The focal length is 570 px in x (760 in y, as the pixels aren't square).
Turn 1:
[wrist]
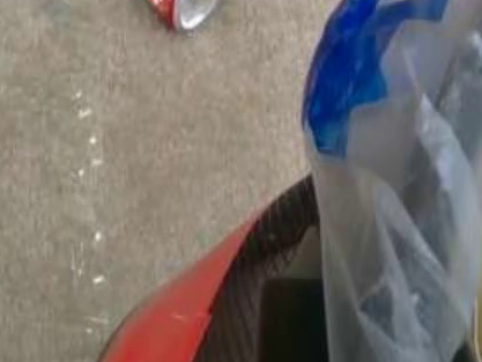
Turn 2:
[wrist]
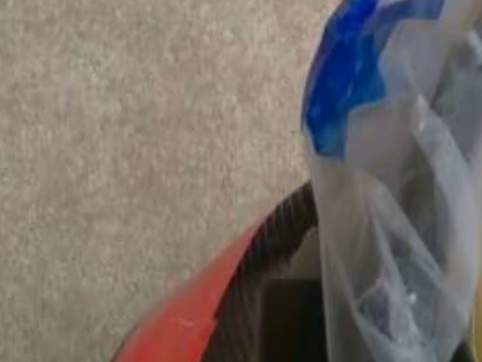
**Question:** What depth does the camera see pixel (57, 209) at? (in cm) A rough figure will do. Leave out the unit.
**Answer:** 43

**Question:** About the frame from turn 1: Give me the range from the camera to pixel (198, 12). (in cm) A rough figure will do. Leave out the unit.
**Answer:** 56

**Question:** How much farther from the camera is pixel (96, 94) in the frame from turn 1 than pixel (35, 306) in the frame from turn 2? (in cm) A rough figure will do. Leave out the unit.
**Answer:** 11

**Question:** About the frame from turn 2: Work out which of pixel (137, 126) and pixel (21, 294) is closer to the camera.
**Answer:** pixel (21, 294)

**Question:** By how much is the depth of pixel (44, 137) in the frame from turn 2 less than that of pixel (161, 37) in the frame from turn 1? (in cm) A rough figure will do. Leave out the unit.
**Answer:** 11

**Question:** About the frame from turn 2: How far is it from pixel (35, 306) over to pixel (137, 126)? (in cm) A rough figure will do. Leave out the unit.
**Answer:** 14

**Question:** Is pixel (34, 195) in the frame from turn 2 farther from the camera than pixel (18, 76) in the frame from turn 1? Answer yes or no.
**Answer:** no

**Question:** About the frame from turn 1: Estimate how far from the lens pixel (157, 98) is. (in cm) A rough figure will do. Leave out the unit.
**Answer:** 53

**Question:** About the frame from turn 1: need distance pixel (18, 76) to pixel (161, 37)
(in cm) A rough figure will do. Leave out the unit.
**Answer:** 13

